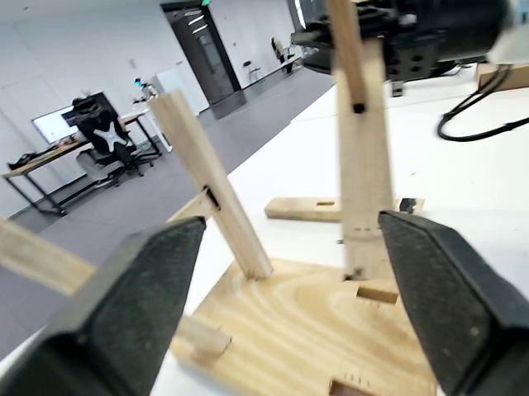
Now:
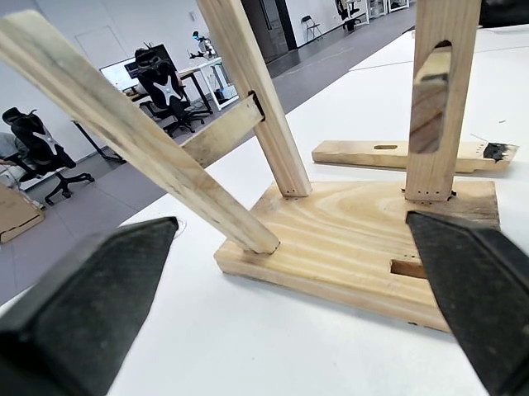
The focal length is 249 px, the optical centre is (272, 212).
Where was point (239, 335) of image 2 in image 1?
out of view
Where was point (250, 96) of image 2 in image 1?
[205, 189]
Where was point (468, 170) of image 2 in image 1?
hidden
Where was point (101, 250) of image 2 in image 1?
on the gripper
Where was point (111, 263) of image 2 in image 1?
on the gripper
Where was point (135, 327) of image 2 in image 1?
on the gripper
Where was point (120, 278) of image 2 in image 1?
on the gripper
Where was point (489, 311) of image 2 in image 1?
on the gripper
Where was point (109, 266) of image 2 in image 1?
on the gripper
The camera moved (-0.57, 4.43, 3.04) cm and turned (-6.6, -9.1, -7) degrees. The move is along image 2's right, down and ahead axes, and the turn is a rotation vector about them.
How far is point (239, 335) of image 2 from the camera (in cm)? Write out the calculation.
In image 1: out of view, so can't triangulate
Depth ≈ 20.9 cm
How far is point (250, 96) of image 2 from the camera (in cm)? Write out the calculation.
In image 1: (205, 189)
Lens distortion: small
With the camera's turn undone = (205, 189) rotated by (6.6, 9.1, 7) degrees = (250, 155)
Parallax in y = 155 - 96 = 59 px
Pixels from centre = 155 - 212 = -57 px
Depth = (focal length * move down - pixels from centre * move ahead) / parallax = (249 * 4.43 - (-57) * 3.04) / 59 = (1103.07 - (-173.28)) / 59 = 1276.35 / 59 = 21.6 cm
